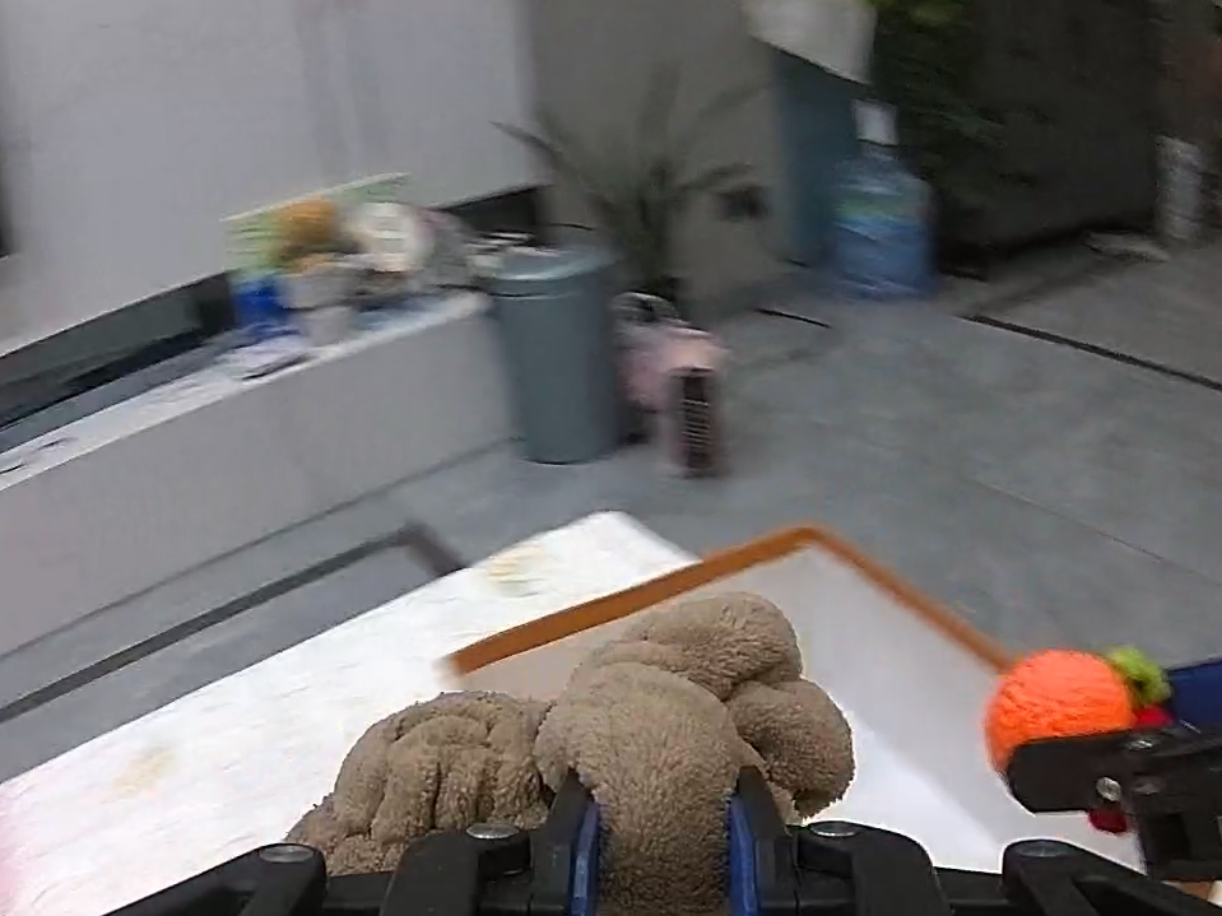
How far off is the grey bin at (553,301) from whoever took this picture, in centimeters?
166.1 centimeters
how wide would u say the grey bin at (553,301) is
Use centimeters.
21.0 centimeters
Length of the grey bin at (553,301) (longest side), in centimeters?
40.7 centimeters
